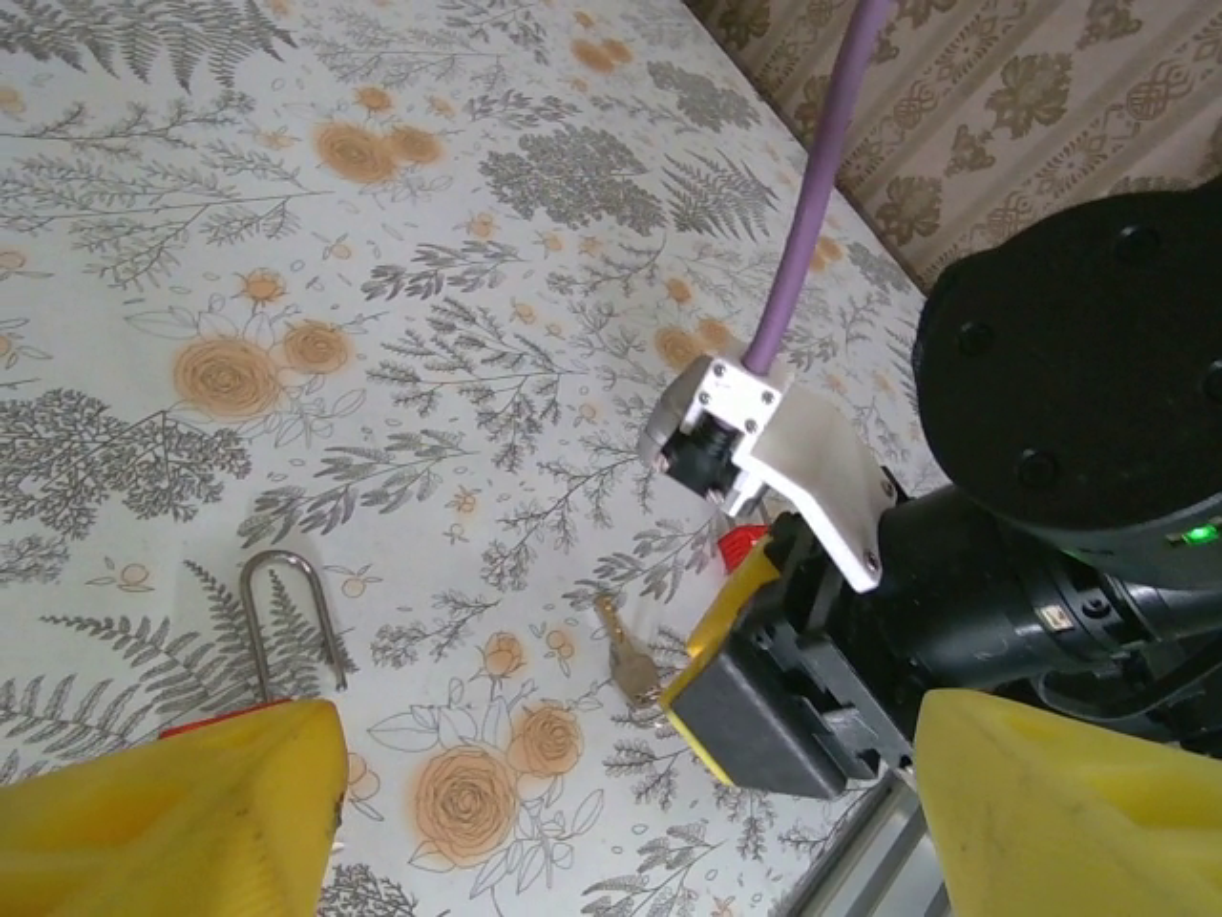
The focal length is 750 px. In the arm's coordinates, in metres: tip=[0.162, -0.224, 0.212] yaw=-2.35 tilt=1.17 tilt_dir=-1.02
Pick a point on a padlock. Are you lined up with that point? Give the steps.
Padlock: pixel (335, 652)
Where the gripper would land if it went straight down: (319, 904)
Gap right in the picture ≈ -0.014 m (as if seen from straight overhead; perspective puts the point's pixel right of the landing spot)
Gap up in the picture ≈ 0.079 m
Picture right, in the arm's axes = (cos(yaw), sin(yaw)) = (cos(-2.35), sin(-2.35)) = (-0.703, -0.711)
Picture up, in the arm's axes = (-sin(yaw), cos(yaw)) = (0.711, -0.703)
Move = gap right × picture right + gap up × picture up = -0.014 × (-0.703, -0.711) + 0.079 × (0.711, -0.703) = (0.066, -0.046) m
Target = tip + move = (0.162, -0.224) + (0.066, -0.046) = (0.228, -0.270) m
Length of the move = √(0.066² + (-0.046)²) = 0.080 m
Lined up (within 0.02 m)? 0.080 ≥ 0.02, so no
